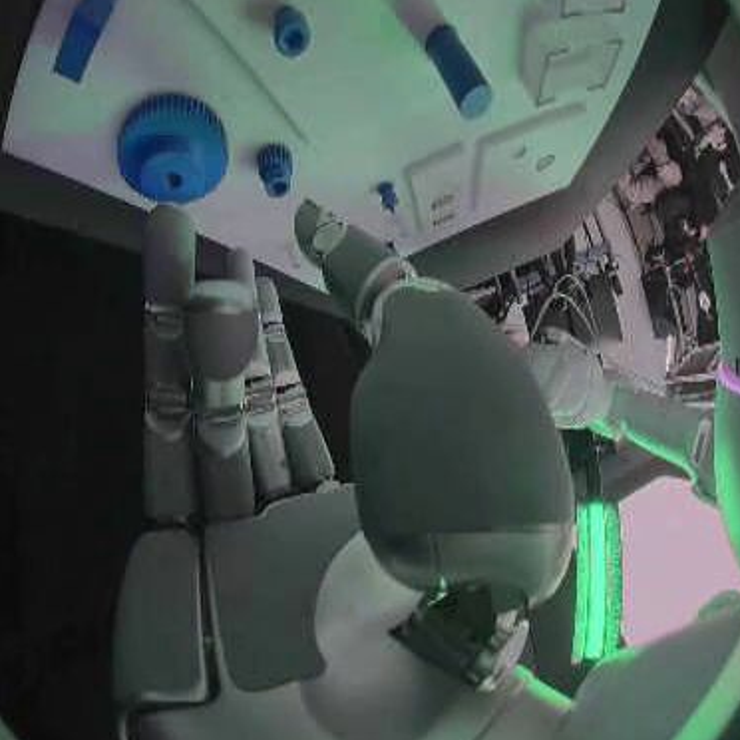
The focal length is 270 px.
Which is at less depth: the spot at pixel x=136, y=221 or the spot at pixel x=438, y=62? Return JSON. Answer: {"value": "spot at pixel x=438, y=62"}
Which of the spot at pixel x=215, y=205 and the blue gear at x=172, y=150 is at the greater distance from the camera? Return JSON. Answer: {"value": "spot at pixel x=215, y=205"}
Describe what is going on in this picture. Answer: A grey robotic hand with jointed fingers reaches toward a pale board that holds several blue parts, including toothed gears and pegs. Another pale robotic arm is partly visible on the right, near a bright green glowing strip. Behind it is a cluttered background with cables and equipment.
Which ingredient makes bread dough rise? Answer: Yeast
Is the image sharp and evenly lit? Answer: No, it looks somewhat soft and grainy, with a green and pink tint and dark areas on the left.
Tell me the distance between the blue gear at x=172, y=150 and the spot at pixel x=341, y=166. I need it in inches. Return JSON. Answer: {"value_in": 4.6}
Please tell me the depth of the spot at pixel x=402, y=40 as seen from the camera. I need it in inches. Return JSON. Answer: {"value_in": 3.5}
